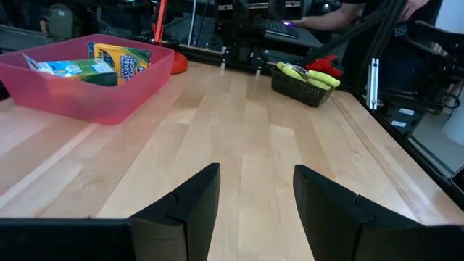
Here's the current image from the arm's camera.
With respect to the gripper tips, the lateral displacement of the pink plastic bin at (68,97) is 24.9 centimetres to the left.
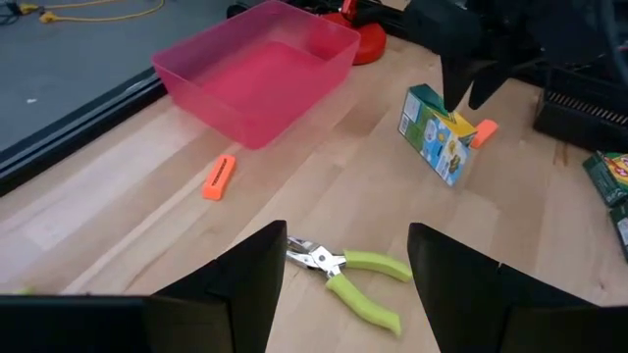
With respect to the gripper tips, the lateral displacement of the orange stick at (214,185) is 12.7 centimetres to the left.
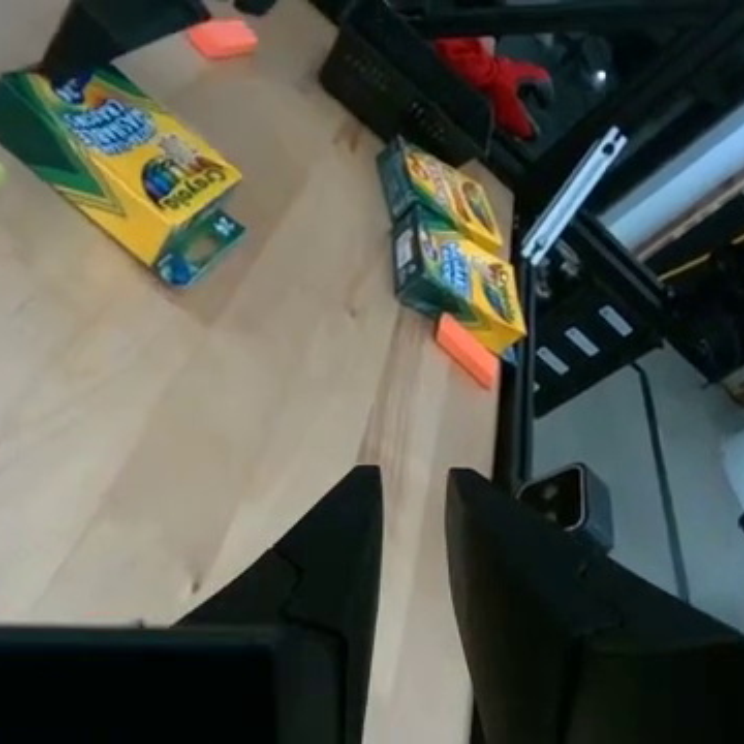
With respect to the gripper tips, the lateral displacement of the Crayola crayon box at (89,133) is 12.5 centimetres to the left.
